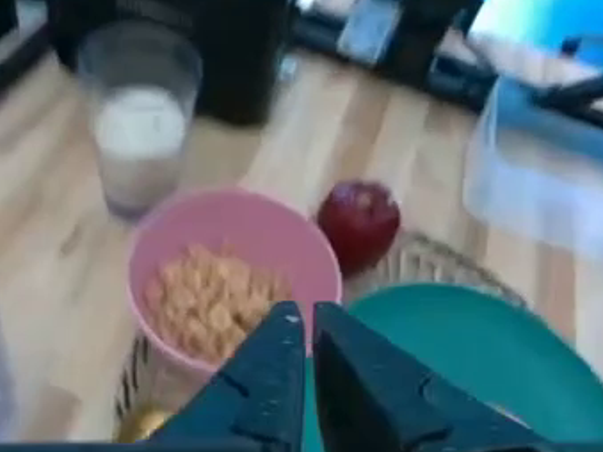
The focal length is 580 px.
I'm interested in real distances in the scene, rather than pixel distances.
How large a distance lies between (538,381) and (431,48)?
38.0 centimetres

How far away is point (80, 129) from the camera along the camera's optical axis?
0.54m

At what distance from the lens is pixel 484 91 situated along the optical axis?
694 millimetres

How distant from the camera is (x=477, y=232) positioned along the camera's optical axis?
1.898ft

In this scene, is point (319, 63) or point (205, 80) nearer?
point (205, 80)

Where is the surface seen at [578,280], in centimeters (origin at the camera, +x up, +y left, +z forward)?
(-5.2, -26.4, 57.2)

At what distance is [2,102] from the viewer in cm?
53.3

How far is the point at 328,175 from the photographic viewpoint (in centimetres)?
57.9

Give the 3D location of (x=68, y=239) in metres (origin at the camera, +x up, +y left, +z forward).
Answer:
(-0.011, 0.194, 0.463)

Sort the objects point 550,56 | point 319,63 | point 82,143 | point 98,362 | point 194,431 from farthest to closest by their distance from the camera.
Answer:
1. point 550,56
2. point 319,63
3. point 82,143
4. point 98,362
5. point 194,431

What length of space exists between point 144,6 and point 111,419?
34.6 centimetres

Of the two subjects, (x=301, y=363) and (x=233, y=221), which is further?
(x=233, y=221)

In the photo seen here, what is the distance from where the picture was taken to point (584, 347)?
52.5 centimetres

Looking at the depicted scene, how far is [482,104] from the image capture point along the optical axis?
684 mm

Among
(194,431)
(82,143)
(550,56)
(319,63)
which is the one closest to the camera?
(194,431)

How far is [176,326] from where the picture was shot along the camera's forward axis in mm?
392

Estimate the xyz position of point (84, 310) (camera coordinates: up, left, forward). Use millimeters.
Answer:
(-65, 167, 431)

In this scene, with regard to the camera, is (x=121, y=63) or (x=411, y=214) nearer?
(x=121, y=63)

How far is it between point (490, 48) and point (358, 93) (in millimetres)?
228

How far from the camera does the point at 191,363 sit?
0.36m

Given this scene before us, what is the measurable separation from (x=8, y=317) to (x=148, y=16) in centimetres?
28.4

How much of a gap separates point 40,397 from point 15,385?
19 mm

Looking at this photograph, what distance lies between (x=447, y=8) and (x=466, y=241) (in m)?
0.25
